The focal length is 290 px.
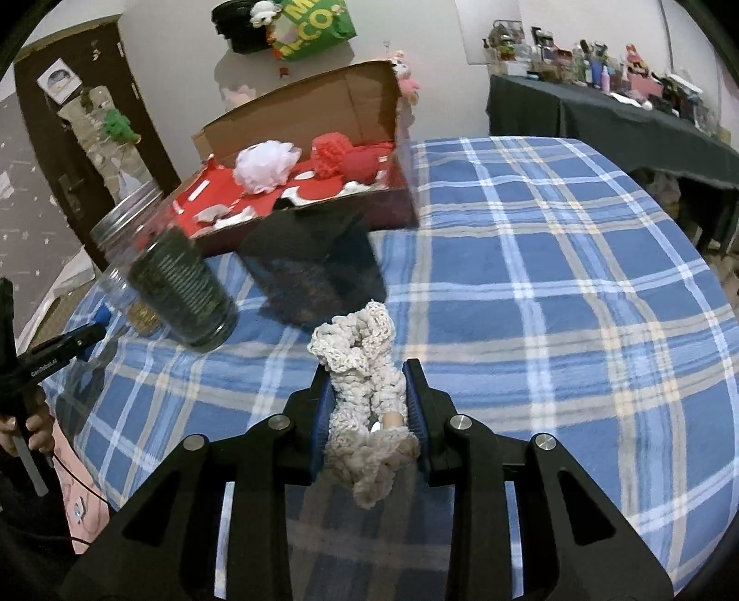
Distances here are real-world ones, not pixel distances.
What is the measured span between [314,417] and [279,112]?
1.539ft

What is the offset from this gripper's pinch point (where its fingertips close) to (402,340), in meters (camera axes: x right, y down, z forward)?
(0.019, -0.011, 0.030)

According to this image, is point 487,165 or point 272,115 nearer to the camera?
point 487,165

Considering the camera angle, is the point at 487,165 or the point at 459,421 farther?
the point at 487,165

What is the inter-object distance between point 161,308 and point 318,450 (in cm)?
15.5

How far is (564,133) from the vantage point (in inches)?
19.28

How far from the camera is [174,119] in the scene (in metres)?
1.152

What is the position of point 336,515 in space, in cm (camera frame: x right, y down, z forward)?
(-1.4, 9.8, 9.9)

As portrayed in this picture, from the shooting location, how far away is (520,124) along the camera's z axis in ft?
2.418

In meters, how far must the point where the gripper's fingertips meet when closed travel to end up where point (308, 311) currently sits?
0.055

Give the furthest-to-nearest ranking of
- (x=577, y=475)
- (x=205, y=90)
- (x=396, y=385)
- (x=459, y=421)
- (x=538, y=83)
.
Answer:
(x=205, y=90) → (x=538, y=83) → (x=396, y=385) → (x=459, y=421) → (x=577, y=475)

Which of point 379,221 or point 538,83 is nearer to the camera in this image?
point 379,221

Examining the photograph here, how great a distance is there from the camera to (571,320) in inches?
5.15

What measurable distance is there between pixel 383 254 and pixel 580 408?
0.168m

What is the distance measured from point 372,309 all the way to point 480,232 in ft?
0.441

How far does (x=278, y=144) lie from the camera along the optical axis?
0.356 meters

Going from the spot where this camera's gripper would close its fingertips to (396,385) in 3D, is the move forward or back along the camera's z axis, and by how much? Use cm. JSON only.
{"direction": "back", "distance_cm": 2.6}

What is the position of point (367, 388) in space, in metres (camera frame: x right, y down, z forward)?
(0.000, 0.035, 0.103)

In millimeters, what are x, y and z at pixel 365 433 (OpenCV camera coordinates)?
(-1, 49, 93)

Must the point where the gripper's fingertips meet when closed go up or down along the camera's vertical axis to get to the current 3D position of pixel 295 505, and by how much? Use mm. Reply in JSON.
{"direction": "down", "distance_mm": 63}

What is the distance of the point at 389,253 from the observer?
8.41 inches

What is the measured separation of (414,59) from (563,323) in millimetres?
1293

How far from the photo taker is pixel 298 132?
0.408 m

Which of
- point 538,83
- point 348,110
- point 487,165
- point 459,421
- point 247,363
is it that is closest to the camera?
point 459,421

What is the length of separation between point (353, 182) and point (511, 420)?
25.2 cm

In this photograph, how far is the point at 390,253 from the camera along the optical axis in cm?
21.3

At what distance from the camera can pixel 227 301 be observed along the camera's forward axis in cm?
20.0
